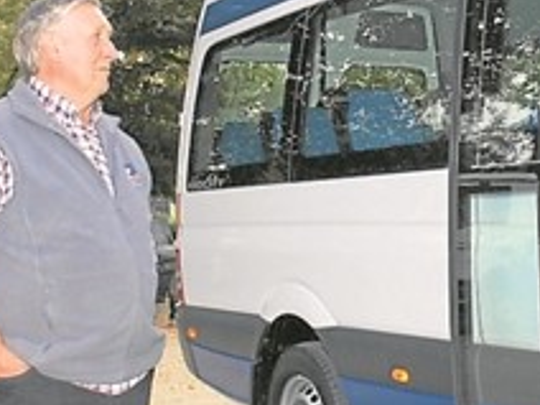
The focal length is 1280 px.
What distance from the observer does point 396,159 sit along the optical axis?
5.57m

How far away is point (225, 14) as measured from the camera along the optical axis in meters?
7.75

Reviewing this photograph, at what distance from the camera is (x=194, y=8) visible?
69.3 ft

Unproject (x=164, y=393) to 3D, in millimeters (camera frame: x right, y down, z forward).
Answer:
(-911, 1681, 11575)

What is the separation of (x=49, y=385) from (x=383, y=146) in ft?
7.93

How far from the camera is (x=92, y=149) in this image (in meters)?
3.87

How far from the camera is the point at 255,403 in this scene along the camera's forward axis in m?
6.91

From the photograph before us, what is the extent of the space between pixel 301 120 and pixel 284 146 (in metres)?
0.21

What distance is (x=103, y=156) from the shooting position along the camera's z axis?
12.8 ft

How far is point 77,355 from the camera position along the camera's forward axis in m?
3.70

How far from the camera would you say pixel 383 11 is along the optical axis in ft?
19.1

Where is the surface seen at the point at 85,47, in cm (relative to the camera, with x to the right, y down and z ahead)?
(-53, -45, 382)

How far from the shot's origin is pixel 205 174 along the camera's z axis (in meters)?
7.70

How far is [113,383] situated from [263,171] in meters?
3.18

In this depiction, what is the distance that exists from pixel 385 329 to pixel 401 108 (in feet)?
3.20

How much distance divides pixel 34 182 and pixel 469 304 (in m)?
1.84

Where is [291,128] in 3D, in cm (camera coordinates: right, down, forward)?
(11, -38, 660)

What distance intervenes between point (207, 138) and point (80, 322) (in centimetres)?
413
